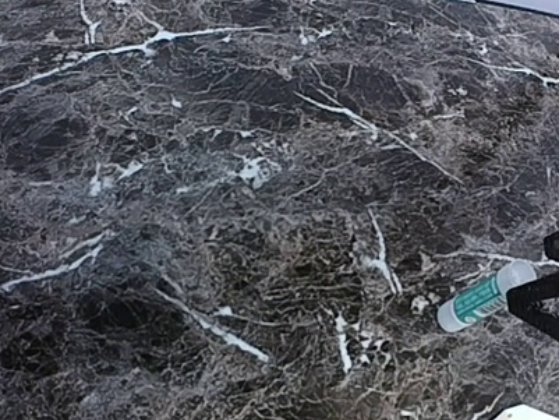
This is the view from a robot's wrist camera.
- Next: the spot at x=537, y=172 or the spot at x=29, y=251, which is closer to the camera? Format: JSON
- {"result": "spot at x=29, y=251"}
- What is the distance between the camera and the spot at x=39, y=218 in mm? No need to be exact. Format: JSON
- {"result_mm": 301}
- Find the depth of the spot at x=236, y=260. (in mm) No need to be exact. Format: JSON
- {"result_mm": 323}
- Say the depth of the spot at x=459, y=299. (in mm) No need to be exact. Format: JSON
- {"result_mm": 314}
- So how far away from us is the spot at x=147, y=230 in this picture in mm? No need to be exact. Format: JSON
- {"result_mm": 317}
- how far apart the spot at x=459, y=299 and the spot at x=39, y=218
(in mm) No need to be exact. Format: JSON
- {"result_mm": 296}
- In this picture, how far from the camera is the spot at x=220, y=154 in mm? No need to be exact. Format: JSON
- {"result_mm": 362}
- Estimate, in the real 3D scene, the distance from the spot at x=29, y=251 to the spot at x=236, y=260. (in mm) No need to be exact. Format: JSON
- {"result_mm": 141}
